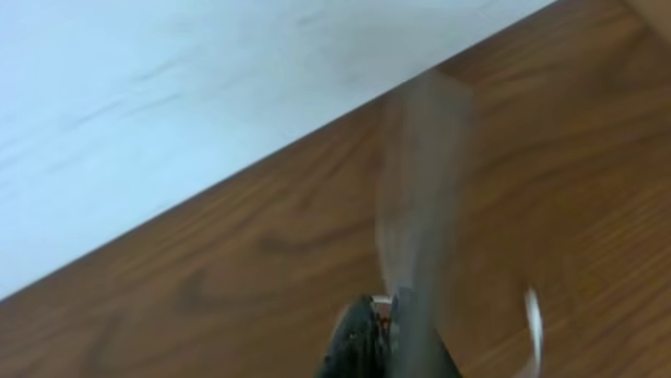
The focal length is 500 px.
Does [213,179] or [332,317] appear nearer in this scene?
[332,317]

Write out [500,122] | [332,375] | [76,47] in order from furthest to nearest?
[500,122] > [76,47] > [332,375]

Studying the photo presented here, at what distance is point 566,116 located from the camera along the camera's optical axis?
1.357 ft

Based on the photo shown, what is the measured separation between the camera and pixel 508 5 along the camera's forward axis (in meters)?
0.429

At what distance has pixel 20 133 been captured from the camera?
319 millimetres

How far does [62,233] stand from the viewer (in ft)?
1.381

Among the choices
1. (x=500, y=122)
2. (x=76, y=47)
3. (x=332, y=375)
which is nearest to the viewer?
(x=332, y=375)

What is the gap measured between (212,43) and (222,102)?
0.193 feet

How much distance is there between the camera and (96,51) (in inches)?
11.53

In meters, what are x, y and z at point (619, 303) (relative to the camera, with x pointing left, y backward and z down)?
(-0.207, -0.355, 0.083)

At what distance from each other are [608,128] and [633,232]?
0.090 metres

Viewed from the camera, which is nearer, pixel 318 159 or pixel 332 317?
pixel 332 317

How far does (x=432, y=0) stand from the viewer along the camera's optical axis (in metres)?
0.381

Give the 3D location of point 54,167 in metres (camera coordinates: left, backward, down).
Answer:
(0.192, -0.355, -0.015)

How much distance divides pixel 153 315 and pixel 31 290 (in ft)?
0.399

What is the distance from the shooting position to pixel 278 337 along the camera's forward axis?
401mm

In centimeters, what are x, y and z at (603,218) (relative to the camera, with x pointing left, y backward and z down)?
(-21.0, -37.8, 2.3)

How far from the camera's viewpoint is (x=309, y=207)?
43.4 centimetres

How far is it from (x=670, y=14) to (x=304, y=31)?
1.035ft

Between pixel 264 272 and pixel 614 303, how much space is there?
0.887 feet

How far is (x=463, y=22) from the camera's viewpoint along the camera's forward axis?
422 millimetres

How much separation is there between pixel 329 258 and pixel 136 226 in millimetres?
180

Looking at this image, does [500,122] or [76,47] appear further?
[500,122]
